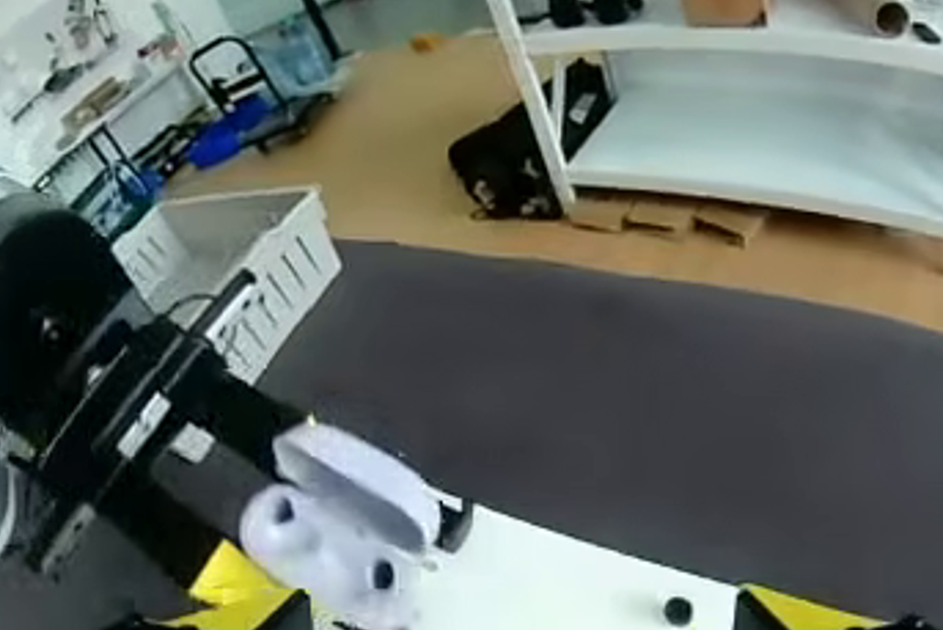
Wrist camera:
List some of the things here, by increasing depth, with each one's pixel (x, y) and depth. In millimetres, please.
1. white plastic basket: [180, 251]; 603 mm
2. cardboard box: [735, 224]; 1416 mm
3. cardboard box: [661, 215]; 1508 mm
4. cardboard box: [589, 210]; 1600 mm
5. black backpack: [498, 163]; 1635 mm

